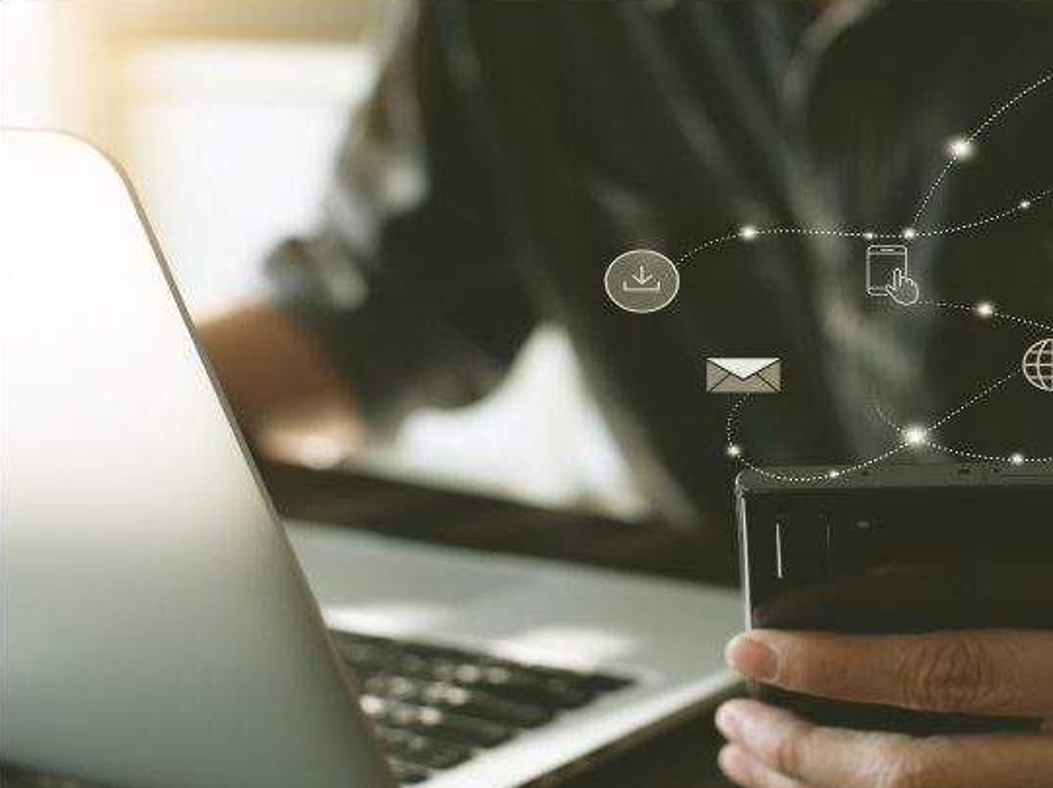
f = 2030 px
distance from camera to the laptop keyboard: 57.8 centimeters
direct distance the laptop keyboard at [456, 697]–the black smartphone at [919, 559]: 16.3 centimeters
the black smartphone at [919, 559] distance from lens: 47.9 centimeters
